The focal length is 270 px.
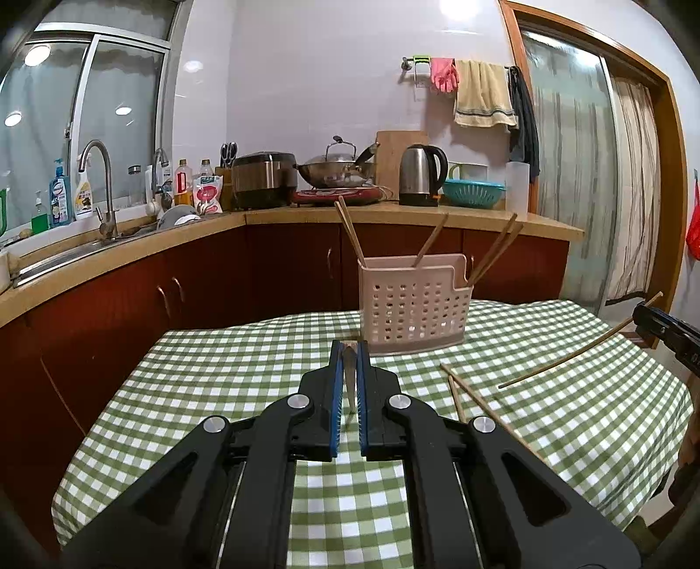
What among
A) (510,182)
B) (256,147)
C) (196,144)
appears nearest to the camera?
(510,182)

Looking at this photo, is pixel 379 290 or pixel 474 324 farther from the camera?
pixel 474 324

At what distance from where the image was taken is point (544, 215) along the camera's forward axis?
1295mm

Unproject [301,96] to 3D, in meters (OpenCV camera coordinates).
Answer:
(-0.267, -1.023, 1.218)

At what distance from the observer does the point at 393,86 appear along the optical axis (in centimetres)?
108.3

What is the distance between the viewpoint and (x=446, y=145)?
1.13 meters

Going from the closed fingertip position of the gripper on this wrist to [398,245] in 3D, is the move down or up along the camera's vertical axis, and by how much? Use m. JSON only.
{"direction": "up", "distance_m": 0.145}

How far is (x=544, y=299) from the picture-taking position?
709mm

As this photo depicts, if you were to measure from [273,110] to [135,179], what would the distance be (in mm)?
853

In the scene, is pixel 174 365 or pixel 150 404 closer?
pixel 150 404

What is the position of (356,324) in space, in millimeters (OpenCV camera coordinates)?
(13, 83, 523)

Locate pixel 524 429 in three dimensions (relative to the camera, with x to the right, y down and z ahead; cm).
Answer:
(21.4, 18.0, 24.4)

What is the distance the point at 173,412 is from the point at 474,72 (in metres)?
1.54

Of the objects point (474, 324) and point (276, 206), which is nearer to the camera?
point (474, 324)

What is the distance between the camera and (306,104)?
1227 mm

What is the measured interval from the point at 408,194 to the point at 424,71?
0.73 m

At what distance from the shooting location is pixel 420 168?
2.899 ft

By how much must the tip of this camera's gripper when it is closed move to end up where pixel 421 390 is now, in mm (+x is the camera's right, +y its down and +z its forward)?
(98, 113, 208)

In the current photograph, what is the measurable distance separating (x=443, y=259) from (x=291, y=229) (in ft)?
1.86

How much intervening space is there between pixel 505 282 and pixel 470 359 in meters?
0.46

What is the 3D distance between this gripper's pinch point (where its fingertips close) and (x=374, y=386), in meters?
0.04

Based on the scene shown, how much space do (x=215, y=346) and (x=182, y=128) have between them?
130.9 cm

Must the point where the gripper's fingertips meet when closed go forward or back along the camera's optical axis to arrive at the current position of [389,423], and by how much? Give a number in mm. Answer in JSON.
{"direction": "back", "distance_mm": 59}

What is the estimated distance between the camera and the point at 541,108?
1.07m

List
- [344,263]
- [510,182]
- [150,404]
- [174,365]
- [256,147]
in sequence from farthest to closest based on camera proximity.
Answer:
[256,147] > [510,182] > [344,263] > [174,365] > [150,404]

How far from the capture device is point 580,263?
1.29 metres

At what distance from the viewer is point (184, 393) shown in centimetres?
31.7
